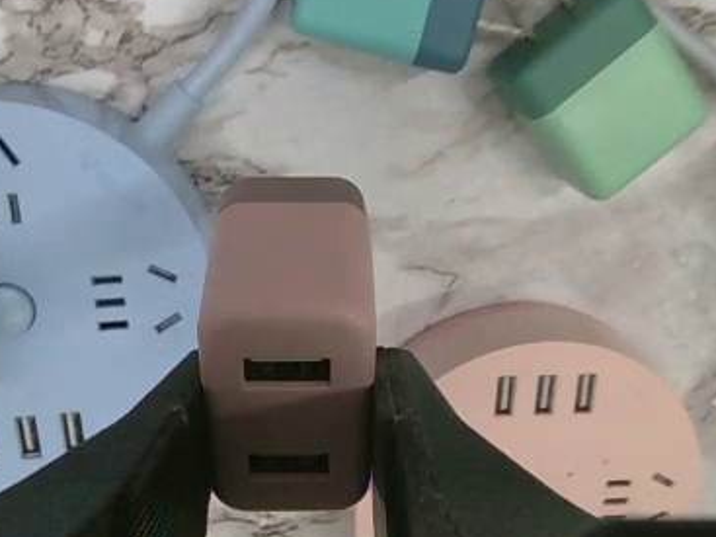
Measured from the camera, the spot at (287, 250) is 13.1 cm away.
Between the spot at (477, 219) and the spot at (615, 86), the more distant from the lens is the spot at (477, 219).
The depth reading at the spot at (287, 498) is 13.1 cm.
